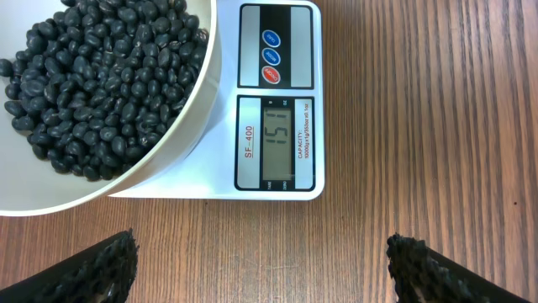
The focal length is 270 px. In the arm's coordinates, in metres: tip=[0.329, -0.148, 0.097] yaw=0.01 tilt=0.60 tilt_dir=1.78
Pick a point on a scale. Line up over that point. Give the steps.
Scale: pixel (255, 160)
Going straight down, the gripper lands at: (287, 217)
Gap right in the image: about -0.022 m
Gap up in the image: about 0.040 m
Image right, in the arm's axes = (cos(yaw), sin(yaw)) = (cos(0.01), sin(0.01)) = (1.000, 0.010)
Image up, in the arm's axes = (-sin(yaw), cos(yaw)) = (-0.010, 1.000)
Move = gap right * image right + gap up * image up = -0.022 * (1.000, 0.010) + 0.040 * (-0.010, 1.000) = (-0.022, 0.040) m
New position = tip + move = (0.329, -0.148) + (-0.022, 0.040) = (0.307, -0.108) m
Distance to move = sqrt((-0.022)^2 + 0.040^2) = 0.046 m
Lined up to begin with (within 0.02 m)? 0.046 >= 0.02, so no
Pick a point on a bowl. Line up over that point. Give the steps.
Bowl: pixel (39, 192)
Going straight down, the gripper lands at: (287, 217)
Gap right in the image: about -0.126 m
Gap up in the image: about 0.017 m
Image right, in the arm's axes = (cos(yaw), sin(yaw)) = (cos(0.01), sin(0.01)) = (1.000, 0.010)
Image up, in the arm's axes = (-sin(yaw), cos(yaw)) = (-0.010, 1.000)
Move = gap right * image right + gap up * image up = -0.126 * (1.000, 0.010) + 0.017 * (-0.010, 1.000) = (-0.126, 0.016) m
New position = tip + move = (0.329, -0.148) + (-0.126, 0.016) = (0.203, -0.132) m
Distance to move = sqrt((-0.126)^2 + 0.016^2) = 0.127 m
Lined up to begin with (within 0.02 m)? 0.127 >= 0.02, so no
